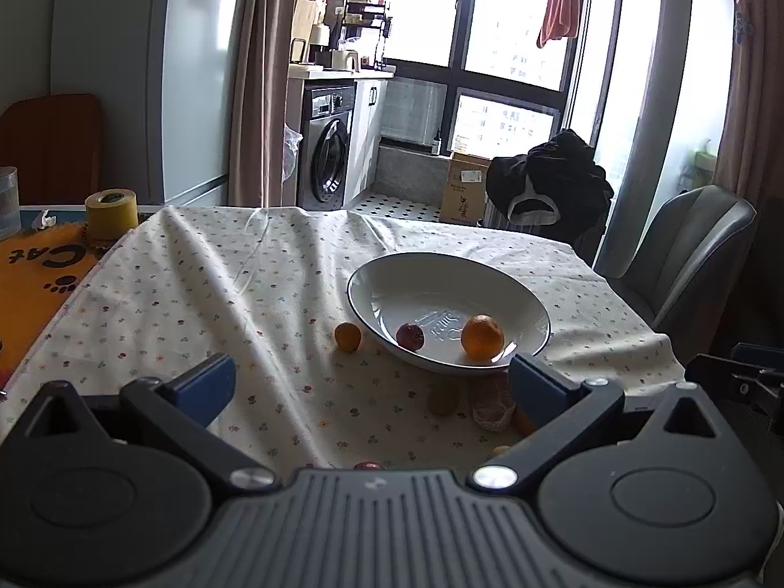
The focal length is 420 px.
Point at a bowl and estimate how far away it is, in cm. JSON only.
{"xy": [435, 291], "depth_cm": 47.8}
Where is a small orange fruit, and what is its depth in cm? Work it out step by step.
Position in the image: (482, 334)
Opposite edges: (468, 320), (495, 356)
Size in pixels = √((495 - 468)² + (356 - 320)²) = 45 px
Physical size ≈ 4.2 cm
Depth = focal length · physical size / size in pixels = 420 · 4.2 / 45 = 39.2 cm
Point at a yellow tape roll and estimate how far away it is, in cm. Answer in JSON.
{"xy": [113, 214], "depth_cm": 49.6}
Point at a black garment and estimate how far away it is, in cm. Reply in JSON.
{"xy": [562, 171], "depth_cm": 127.3}
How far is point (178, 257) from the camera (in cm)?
48.3
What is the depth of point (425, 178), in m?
2.978
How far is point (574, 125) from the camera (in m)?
2.395
